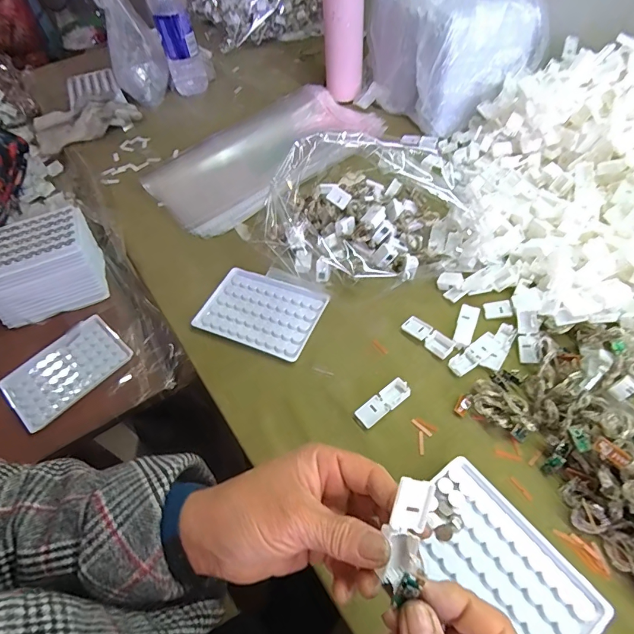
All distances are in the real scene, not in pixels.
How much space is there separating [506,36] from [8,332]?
2.490ft

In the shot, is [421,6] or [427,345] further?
[421,6]

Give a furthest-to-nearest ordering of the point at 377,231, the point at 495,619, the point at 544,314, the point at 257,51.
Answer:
the point at 257,51 > the point at 377,231 > the point at 544,314 > the point at 495,619

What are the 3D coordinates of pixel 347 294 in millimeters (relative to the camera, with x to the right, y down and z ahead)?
(35, -26, 464)

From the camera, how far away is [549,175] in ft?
1.670

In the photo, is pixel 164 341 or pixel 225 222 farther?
pixel 225 222

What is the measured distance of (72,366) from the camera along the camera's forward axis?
1.598 ft

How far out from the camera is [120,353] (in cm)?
49.1

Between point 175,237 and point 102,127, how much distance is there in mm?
318

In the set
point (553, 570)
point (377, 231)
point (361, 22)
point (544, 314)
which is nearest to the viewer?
point (553, 570)

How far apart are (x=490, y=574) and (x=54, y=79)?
107.2 centimetres

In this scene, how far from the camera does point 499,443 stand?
0.362m

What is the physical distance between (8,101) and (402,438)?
0.947 m

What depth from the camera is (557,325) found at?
1.351ft

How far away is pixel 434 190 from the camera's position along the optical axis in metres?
0.417

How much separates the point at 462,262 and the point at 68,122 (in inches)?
27.04

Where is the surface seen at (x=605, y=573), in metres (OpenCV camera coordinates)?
(0.212, 0.189, 0.301)

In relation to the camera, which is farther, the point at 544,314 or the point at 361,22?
the point at 361,22

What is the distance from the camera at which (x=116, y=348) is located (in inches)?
19.55

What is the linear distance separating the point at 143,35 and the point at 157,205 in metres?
0.372

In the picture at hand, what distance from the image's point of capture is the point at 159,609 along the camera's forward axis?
10.26 inches

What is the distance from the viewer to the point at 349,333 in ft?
1.433

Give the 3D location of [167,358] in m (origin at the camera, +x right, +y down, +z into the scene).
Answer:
(-0.178, 0.049, 0.487)
